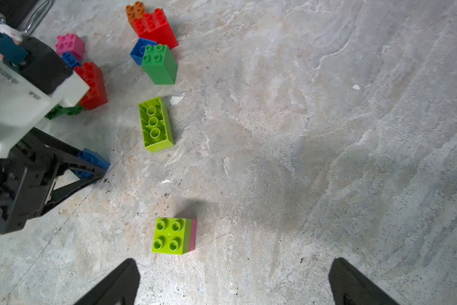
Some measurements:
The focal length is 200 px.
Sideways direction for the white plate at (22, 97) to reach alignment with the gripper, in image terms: right.
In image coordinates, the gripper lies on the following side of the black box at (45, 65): right.
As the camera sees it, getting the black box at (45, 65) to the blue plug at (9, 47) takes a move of 18 millimeters to the left, 8 millimeters up and 12 millimeters back.
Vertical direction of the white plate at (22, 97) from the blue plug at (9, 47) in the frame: down
